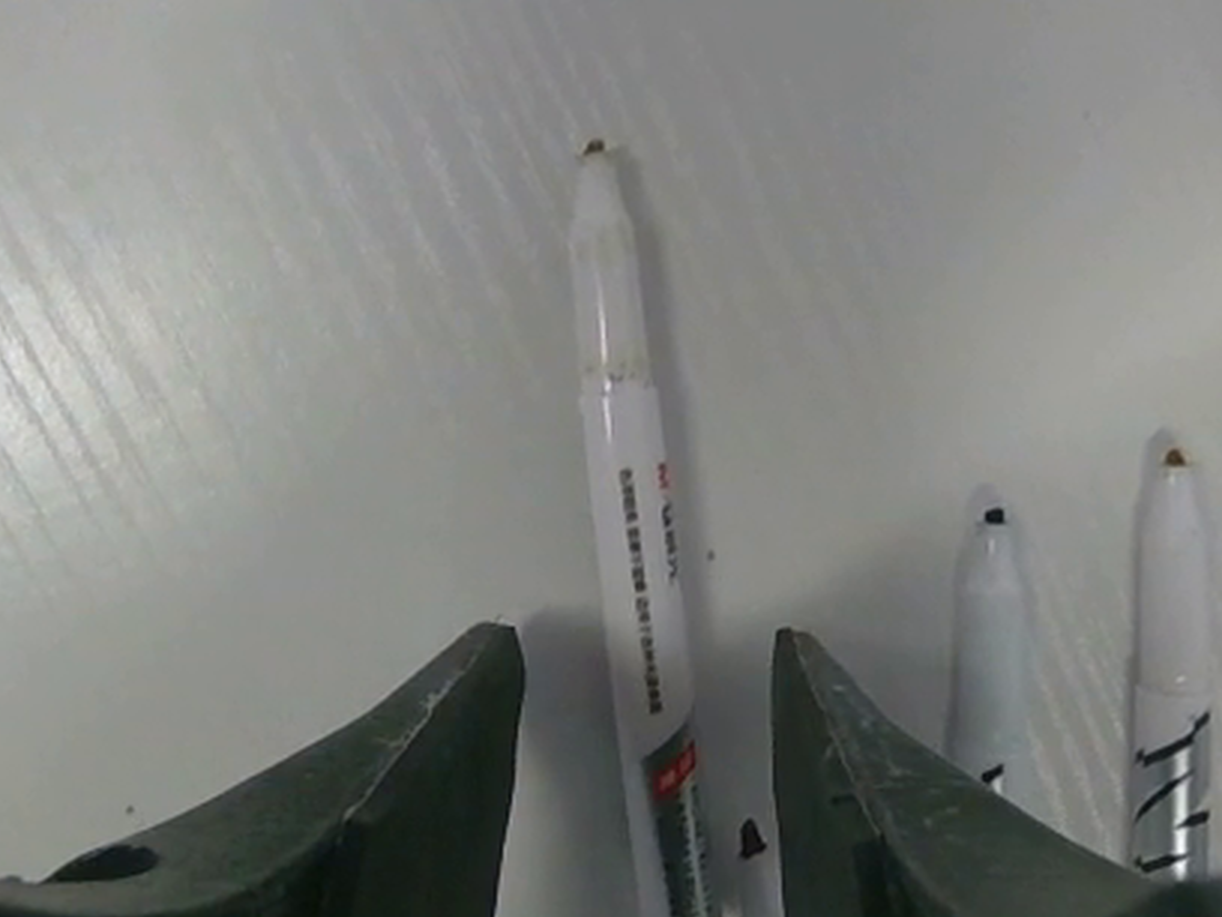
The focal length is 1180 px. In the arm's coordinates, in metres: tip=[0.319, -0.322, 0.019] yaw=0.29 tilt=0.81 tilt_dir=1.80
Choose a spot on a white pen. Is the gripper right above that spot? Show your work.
White pen: at (630, 504)
Where the gripper would land: (700, 661)
Error right in the image: about -0.009 m
Error up in the image: about 0.019 m
Image right, in the arm's axes = (cos(yaw), sin(yaw)) = (cos(0.29), sin(0.29)) = (0.958, 0.286)
Image up, in the arm's axes = (-sin(yaw), cos(yaw)) = (-0.286, 0.958)
Move = error right * image right + error up * image up = -0.009 * (0.958, 0.286) + 0.019 * (-0.286, 0.958) = (-0.014, 0.016) m
New position = tip + move = (0.319, -0.322) + (-0.014, 0.016) = (0.305, -0.306) m
Distance to move = sqrt((-0.014)^2 + 0.016^2) = 0.021 m
Lined up (within 0.02 m)? 0.021 >= 0.02, so no
